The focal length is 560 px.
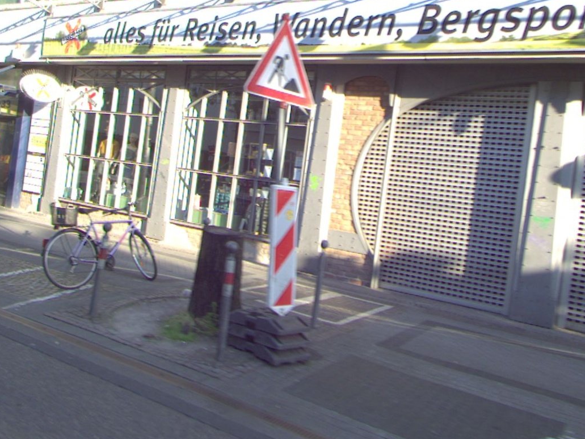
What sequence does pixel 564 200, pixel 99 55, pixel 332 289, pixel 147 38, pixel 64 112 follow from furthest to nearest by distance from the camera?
pixel 64 112, pixel 99 55, pixel 147 38, pixel 332 289, pixel 564 200

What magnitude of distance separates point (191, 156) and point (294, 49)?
7.40m

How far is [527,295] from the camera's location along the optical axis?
8.15m

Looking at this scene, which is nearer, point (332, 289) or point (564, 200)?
point (564, 200)

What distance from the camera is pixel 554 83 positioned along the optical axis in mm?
7995

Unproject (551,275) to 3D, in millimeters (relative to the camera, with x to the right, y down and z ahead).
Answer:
(3661, 751, 7986)

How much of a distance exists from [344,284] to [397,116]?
2845mm

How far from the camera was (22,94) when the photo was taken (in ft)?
47.1

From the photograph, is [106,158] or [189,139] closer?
[189,139]

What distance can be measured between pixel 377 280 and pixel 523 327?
2385mm

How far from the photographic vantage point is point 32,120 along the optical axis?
14.4 meters

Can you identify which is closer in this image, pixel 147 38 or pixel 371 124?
pixel 371 124

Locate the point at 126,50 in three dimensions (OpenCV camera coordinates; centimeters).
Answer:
(-355, -348, 1182)

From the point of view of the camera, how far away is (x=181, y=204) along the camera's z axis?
1210 centimetres

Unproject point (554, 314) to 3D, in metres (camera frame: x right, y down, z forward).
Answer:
(3.68, 1.27, 7.95)

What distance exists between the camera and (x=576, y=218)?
8.22 meters

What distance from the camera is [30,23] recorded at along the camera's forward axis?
13674mm

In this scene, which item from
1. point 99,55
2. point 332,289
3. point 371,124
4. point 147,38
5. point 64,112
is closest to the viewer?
point 332,289

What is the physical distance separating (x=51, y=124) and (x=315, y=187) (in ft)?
25.7

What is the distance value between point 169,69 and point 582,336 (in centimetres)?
906

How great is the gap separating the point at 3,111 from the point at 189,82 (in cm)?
815

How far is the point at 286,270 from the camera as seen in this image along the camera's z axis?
5.03m

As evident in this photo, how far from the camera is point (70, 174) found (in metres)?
13.9
